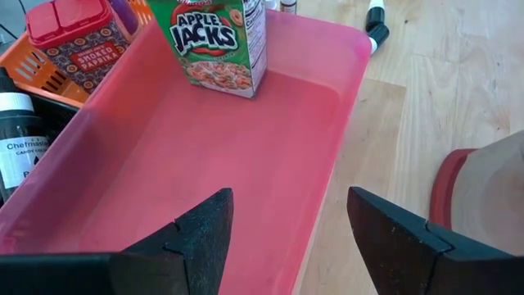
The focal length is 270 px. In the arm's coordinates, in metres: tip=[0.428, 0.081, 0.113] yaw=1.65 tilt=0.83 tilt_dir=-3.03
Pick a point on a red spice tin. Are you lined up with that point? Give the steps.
Red spice tin: pixel (77, 32)
Going straight down, the gripper lands at: (283, 240)
Offset right in the picture ≈ -0.161 m
Offset up in the picture ≈ 0.146 m
Picture right, in the arm's axes = (cos(yaw), sin(yaw)) = (cos(1.65), sin(1.65)) = (-0.079, 0.997)
Picture up, in the arm's axes = (-sin(yaw), cos(yaw)) = (-0.997, -0.079)
Move = offset right · picture right + offset up · picture up = -0.161 · (-0.079, 0.997) + 0.146 · (-0.997, -0.079) = (-0.133, -0.172) m
Target = tip + move = (0.428, 0.081) + (-0.133, -0.172) = (0.295, -0.091) m
Distance to move = √((-0.133)² + (-0.172)²) = 0.217 m
Lined up (within 0.02 m)? 0.217 ≥ 0.02, so no
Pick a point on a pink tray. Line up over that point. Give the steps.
Pink tray: pixel (166, 140)
Going straight down, the gripper lands at: (283, 240)
Offset right in the picture ≈ -0.108 m
Offset up in the picture ≈ 0.092 m
Picture right, in the arm's axes = (cos(yaw), sin(yaw)) = (cos(1.65), sin(1.65)) = (-0.079, 0.997)
Picture up, in the arm's axes = (-sin(yaw), cos(yaw)) = (-0.997, -0.079)
Move = offset right · picture right + offset up · picture up = -0.108 · (-0.079, 0.997) + 0.092 · (-0.997, -0.079) = (-0.083, -0.115) m
Target = tip + move = (0.428, 0.081) + (-0.083, -0.115) = (0.345, -0.034) m
Distance to move = √((-0.083)² + (-0.115)²) = 0.142 m
Lined up before the move (within 0.02 m)? 0.142 ≥ 0.02, so no
